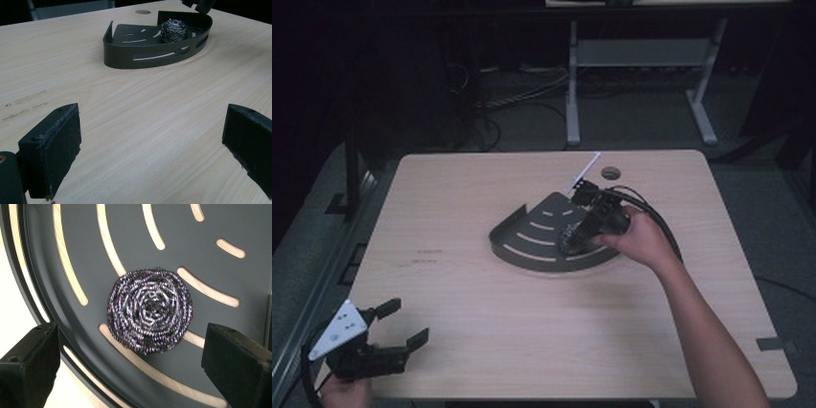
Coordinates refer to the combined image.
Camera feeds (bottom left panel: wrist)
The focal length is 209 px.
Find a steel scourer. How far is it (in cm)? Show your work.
Location: (150, 309)
Opposite edges: (107, 311), (192, 311)
Span in pixels = 192 - 107 = 85 px
Actual span ≈ 5.5 cm
Distance = focal length * actual span / span in pixels = 209 * 5.5 / 85 = 13.5 cm
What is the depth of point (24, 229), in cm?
18.5
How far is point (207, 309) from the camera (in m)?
0.169
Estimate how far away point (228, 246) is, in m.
0.171
